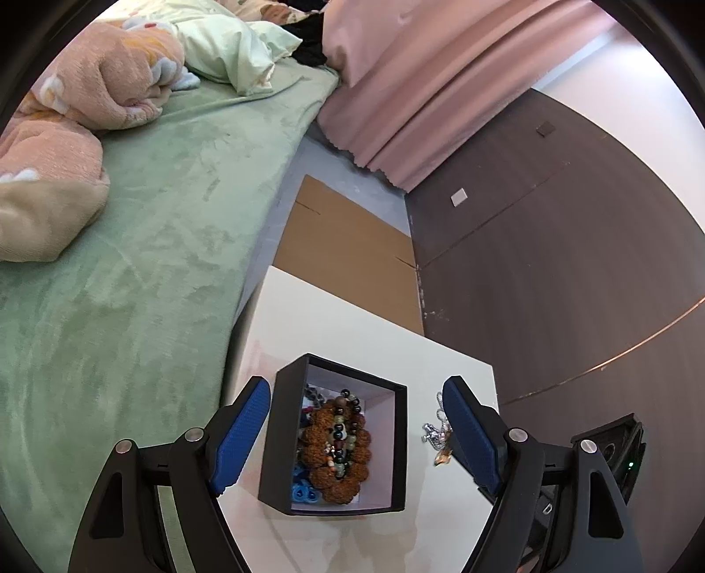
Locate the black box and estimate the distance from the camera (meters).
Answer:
(399, 445), 0.207 meters

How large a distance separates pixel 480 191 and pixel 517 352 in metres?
0.791

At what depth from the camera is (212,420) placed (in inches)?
3.05

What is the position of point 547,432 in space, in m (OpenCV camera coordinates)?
(0.538, 0.352, 0.558)

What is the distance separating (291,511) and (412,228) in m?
1.520

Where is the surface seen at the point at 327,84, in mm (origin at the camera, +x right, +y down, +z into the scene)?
(-102, -827, 760)

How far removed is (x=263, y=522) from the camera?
153 mm

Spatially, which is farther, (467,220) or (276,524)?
(467,220)

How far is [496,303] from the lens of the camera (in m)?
0.879

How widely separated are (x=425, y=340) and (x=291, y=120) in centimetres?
50.7

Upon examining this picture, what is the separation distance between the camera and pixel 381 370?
0.305 metres

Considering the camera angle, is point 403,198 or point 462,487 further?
point 403,198

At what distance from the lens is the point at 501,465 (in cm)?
6.1

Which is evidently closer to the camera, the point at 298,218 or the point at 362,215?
the point at 298,218

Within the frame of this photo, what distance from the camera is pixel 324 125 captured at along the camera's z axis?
1.277 metres

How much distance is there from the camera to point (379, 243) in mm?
1245

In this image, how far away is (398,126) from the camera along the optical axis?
47.07 inches

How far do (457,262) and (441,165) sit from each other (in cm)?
76.0
